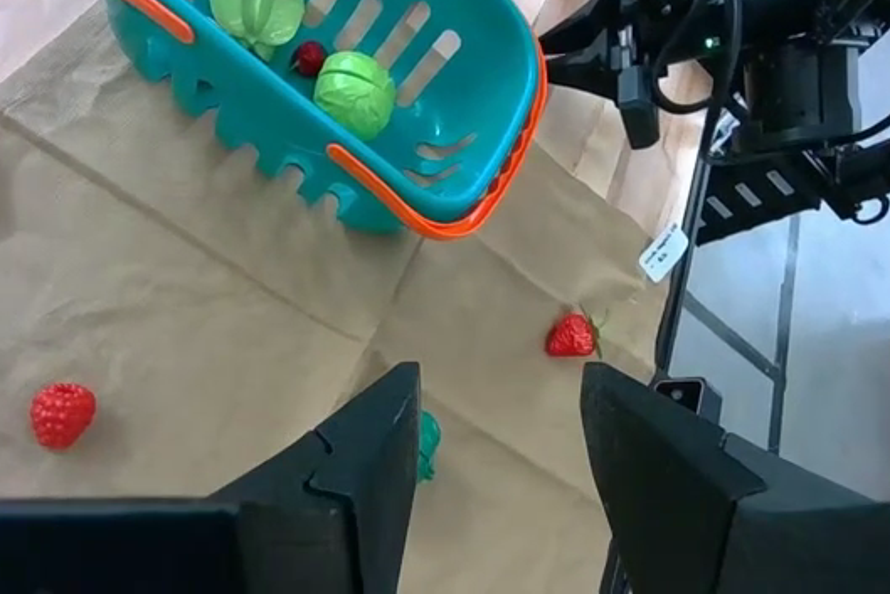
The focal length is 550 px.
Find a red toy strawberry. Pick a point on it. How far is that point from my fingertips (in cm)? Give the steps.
Where the fingertips would meet: at (511, 391), depth ≈ 11.0 cm
Red toy strawberry: at (63, 403), depth ≈ 22.9 cm
Forward = object depth − fingertip depth = 22.9 − 11.0 = 11.9 cm
Right of the fingertips ≈ -17.9 cm
Down from the fingertips ≈ 2.6 cm
Distance = √(forward² + right² + down²) = √(11.9² + (-17.9)² + 2.6²) = 21.7 cm
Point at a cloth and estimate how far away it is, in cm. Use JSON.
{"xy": [145, 276], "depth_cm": 27.1}
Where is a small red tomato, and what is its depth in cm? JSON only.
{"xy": [310, 56], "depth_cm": 33.8}
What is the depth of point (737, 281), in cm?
219.0
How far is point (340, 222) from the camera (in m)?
0.34
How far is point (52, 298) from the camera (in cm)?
24.8
